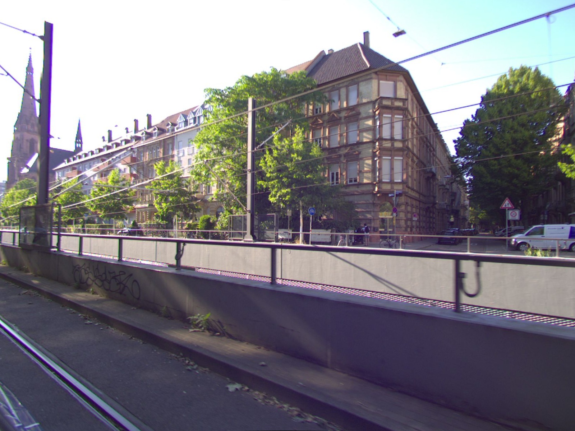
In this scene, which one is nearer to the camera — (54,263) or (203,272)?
(54,263)

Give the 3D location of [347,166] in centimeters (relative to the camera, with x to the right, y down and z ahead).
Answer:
(581, -466, 3473)

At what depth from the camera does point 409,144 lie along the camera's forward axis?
1460 inches

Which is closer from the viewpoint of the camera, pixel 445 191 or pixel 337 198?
pixel 337 198

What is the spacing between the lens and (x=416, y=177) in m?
40.7

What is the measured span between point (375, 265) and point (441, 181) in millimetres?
50980

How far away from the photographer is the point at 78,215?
57.7 meters

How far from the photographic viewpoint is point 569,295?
8.39 metres

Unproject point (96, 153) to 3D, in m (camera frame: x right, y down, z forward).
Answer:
(-40.61, -12.91, 76.29)

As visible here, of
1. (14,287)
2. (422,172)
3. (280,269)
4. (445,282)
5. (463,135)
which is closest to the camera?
(14,287)

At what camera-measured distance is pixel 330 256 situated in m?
12.9

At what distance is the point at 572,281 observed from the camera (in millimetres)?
8339

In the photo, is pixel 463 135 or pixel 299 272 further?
pixel 463 135

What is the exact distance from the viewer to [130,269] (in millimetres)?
22871

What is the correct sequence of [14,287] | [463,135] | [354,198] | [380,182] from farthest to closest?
1. [463,135]
2. [354,198]
3. [380,182]
4. [14,287]

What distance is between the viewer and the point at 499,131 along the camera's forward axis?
3729 centimetres

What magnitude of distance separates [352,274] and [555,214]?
49.3 m

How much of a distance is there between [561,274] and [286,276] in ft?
28.7

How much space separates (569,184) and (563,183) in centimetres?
284

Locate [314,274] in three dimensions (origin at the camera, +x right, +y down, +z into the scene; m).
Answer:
(1.02, 2.13, 13.33)

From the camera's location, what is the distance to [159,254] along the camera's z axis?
20.7 meters

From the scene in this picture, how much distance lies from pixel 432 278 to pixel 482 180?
102ft

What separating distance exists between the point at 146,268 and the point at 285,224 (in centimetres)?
1376
